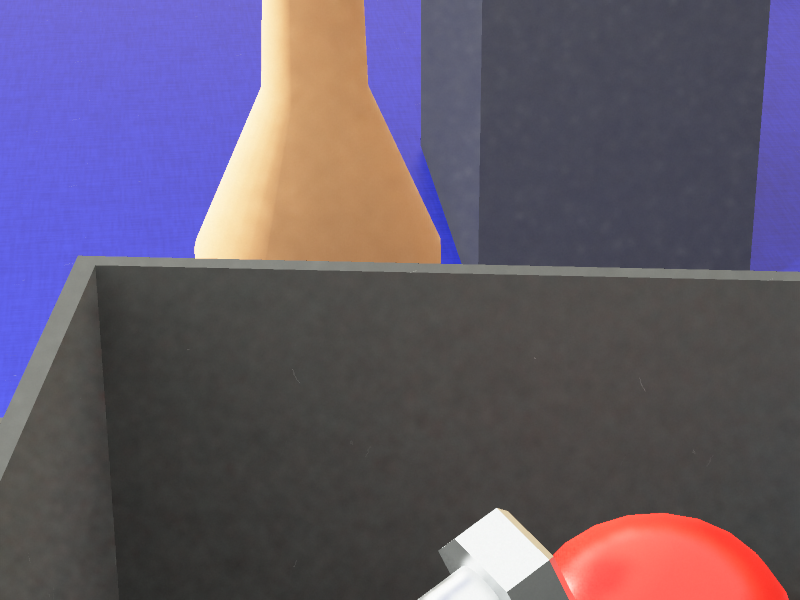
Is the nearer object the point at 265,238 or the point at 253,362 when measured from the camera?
the point at 253,362

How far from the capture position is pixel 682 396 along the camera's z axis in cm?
57.1

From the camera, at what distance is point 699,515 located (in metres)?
0.586

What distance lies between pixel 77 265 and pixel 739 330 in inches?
6.90

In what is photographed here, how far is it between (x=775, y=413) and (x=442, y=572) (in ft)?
0.341

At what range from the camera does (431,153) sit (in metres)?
2.843

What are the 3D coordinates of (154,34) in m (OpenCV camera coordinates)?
(-0.391, -0.423, 3.400)

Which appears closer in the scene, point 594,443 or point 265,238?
point 594,443

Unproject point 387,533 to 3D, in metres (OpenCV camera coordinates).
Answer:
(-0.003, 0.065, 0.595)

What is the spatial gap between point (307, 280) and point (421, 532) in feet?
0.271

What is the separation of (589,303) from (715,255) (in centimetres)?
196.7

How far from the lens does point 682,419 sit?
574 mm

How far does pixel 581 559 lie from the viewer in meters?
0.490

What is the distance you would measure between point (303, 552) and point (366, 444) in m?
0.040

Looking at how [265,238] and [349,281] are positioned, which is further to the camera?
[265,238]

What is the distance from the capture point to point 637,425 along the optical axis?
1.887ft

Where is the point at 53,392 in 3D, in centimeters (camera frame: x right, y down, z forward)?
(-8.4, 2.2, 51.6)

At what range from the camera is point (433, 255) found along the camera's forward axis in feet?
2.123

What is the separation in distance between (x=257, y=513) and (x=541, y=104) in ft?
6.001

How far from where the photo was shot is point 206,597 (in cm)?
60.8

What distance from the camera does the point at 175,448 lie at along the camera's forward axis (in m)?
0.587
